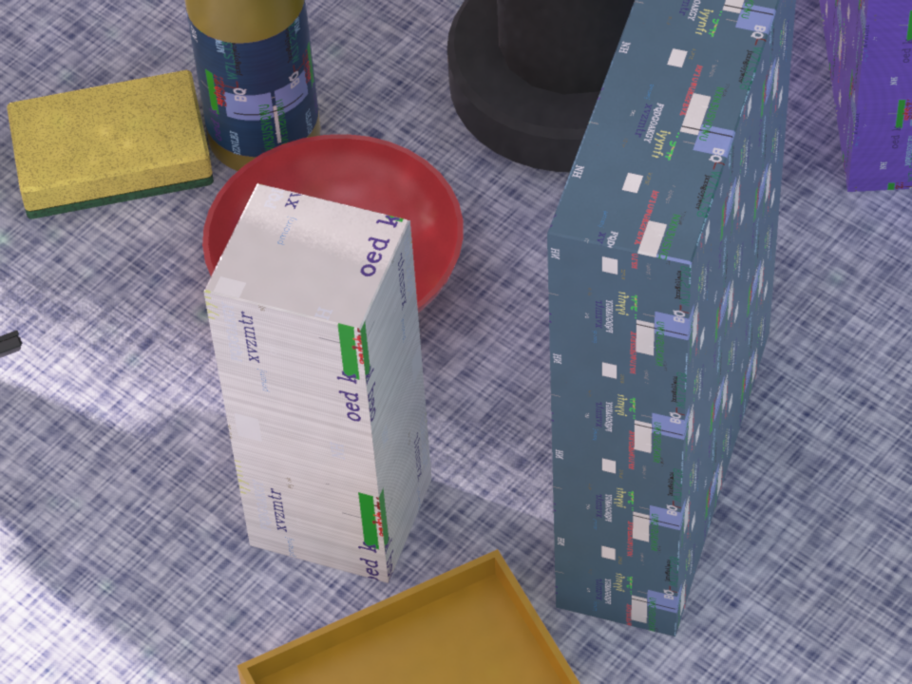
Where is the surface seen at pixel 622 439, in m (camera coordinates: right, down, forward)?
(0.073, 0.043, 1.230)

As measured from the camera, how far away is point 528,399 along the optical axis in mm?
1436

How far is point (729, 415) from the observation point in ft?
4.464

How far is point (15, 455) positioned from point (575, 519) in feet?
1.020

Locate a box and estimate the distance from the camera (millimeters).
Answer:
(662, 297), 1141 millimeters

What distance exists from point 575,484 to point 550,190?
290 mm

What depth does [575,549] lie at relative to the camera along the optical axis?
131.3 cm

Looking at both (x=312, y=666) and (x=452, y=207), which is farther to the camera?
(x=452, y=207)

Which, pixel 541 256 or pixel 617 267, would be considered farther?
pixel 541 256

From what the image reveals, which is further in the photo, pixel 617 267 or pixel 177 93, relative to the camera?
pixel 177 93

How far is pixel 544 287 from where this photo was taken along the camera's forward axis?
148.0 centimetres

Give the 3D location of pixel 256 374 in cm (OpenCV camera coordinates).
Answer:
(-9.0, 1.5, 126.4)

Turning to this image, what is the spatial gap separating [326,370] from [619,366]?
138 millimetres

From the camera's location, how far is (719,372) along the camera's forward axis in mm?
1287

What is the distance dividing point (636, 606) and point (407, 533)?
0.408 ft

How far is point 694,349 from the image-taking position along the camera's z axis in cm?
118.5

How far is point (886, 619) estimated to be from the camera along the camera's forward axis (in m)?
1.349

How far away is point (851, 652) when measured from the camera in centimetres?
133.9
